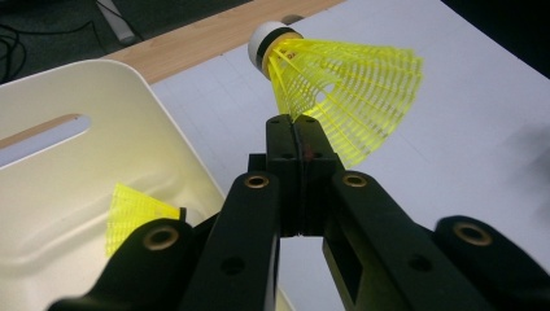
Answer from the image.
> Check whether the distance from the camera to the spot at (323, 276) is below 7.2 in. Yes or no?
No
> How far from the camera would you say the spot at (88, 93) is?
201 mm from the camera.
